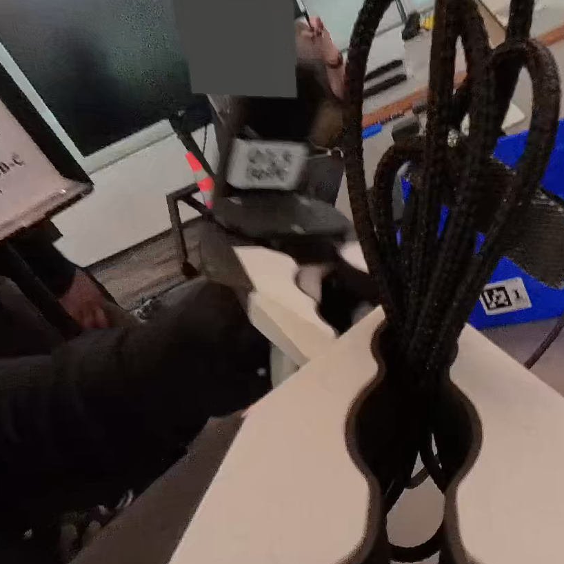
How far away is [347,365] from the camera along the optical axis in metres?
0.11

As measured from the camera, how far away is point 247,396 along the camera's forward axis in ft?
1.24

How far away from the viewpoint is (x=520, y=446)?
7.9 centimetres

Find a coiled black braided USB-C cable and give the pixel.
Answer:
(441, 131)

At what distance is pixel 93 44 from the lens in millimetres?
3824

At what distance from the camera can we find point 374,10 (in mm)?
113

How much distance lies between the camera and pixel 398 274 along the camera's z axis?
110mm
